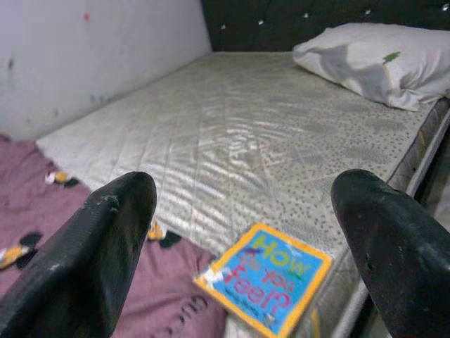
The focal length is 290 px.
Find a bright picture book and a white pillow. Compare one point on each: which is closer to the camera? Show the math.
Bright picture book: at (266, 277), depth ~ 46.5 cm
White pillow: at (373, 59), depth ~ 88.6 cm
Compare the depths: 46.5 < 88.6
Answer: bright picture book
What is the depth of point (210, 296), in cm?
43.9
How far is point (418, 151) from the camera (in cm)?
70.2
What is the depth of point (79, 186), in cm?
82.9
